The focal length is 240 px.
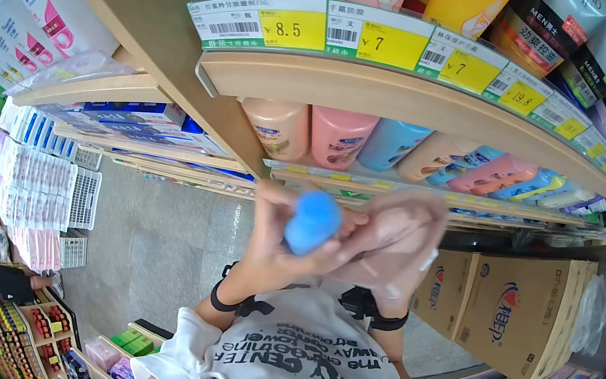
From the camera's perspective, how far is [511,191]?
0.343m

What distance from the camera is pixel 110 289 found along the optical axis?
1304mm

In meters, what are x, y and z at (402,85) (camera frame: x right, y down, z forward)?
(0.058, -0.060, 0.118)

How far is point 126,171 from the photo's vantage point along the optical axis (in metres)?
1.390

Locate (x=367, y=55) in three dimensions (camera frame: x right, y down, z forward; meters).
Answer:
(0.037, -0.076, 0.114)

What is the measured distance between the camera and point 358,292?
29.3cm

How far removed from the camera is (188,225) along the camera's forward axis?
4.401 feet

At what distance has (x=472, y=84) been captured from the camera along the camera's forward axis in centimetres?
10.7

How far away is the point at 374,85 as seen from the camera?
12.4cm

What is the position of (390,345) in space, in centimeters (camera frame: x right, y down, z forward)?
(13.7, 25.0, 29.5)

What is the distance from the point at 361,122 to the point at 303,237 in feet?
0.507

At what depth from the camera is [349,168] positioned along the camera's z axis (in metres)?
0.438

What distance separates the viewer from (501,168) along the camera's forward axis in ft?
0.868
